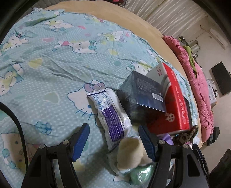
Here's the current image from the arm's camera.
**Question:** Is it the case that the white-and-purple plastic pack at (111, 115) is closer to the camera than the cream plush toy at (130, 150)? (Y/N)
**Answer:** N

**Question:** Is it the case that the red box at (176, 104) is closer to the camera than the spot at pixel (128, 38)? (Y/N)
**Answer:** Y

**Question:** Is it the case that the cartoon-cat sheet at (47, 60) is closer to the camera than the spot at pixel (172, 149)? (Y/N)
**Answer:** N

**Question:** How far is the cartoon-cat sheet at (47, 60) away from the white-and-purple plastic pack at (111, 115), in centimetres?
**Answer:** I'd say 16.9 cm.

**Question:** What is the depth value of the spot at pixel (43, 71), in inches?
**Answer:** Somewhere near 4.8 in.

